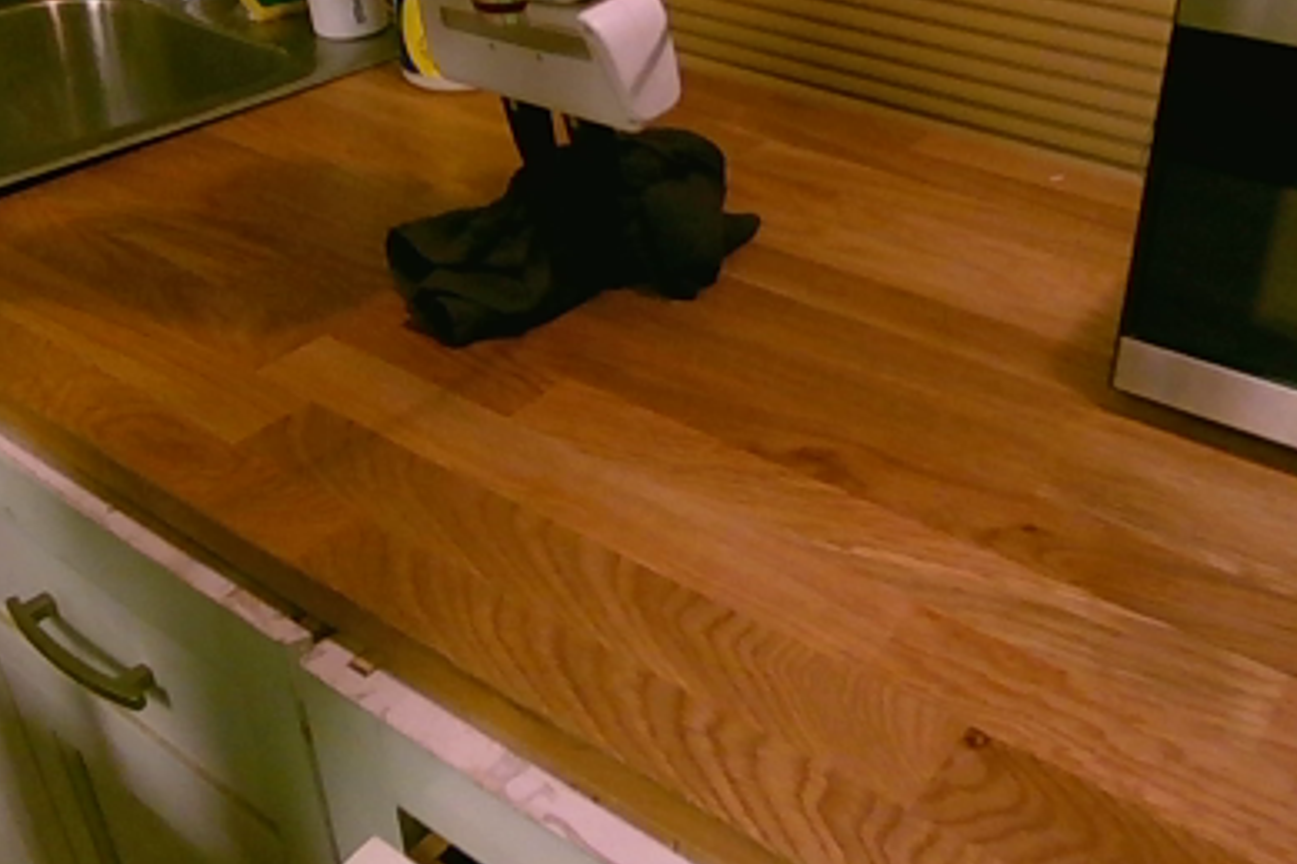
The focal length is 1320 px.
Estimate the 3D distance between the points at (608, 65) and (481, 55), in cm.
13.1
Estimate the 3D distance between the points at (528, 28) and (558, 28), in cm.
3.0
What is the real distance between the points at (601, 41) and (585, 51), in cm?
3.3
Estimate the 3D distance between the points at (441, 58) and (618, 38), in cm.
18.8
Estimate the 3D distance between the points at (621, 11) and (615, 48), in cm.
2.0
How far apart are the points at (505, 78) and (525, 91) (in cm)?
1.9
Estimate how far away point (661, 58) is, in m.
0.71
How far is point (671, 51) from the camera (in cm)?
71.4
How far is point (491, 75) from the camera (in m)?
0.80
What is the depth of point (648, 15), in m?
0.70
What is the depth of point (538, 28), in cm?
74.1
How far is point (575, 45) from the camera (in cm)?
72.4
